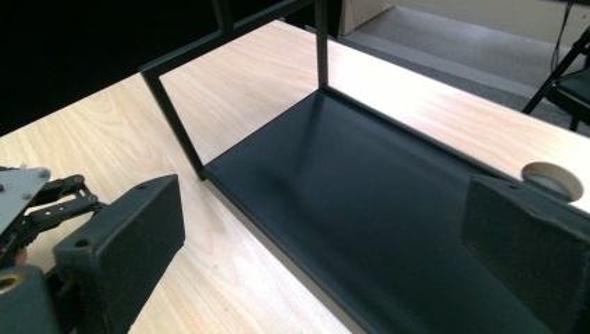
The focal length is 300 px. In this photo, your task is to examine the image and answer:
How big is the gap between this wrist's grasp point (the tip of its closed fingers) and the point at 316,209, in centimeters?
15.7

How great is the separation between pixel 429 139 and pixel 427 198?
6.8 centimetres

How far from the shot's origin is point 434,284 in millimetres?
217

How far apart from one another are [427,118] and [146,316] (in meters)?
0.332

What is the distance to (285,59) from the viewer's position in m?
0.461

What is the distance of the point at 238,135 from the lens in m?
0.351

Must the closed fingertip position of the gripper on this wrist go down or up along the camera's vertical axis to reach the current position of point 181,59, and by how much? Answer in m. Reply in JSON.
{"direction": "up", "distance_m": 0.091}

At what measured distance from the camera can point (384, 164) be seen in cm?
29.3

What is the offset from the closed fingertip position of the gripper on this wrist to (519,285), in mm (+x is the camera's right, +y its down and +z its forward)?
(47, 23, -38)

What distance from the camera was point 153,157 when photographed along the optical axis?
34.1 cm

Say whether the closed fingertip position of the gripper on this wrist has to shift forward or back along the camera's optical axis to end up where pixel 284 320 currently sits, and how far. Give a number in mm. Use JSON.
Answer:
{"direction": "forward", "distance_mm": 102}

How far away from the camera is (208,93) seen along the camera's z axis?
413 mm

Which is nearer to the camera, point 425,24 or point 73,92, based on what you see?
point 73,92

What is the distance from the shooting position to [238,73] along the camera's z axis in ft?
1.455

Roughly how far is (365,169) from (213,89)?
0.246 m

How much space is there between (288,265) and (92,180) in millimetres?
239

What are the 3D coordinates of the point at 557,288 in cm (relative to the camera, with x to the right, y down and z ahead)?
(5.7, 2.6, 6.5)

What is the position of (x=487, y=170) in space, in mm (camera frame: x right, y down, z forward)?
(174, 3, 270)

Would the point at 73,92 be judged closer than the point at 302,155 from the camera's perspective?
No

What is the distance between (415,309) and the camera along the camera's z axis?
207mm

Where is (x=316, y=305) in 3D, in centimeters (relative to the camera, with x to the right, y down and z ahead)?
(1.6, 10.1, 22.0)

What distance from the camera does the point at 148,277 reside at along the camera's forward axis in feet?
0.246

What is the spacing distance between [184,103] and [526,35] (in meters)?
1.713

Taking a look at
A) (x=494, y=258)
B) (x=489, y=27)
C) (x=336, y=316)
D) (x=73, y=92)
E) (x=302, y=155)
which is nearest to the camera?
(x=494, y=258)

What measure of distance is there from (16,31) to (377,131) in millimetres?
1077

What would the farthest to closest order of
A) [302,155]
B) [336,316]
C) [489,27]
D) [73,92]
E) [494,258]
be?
1. [489,27]
2. [73,92]
3. [302,155]
4. [336,316]
5. [494,258]
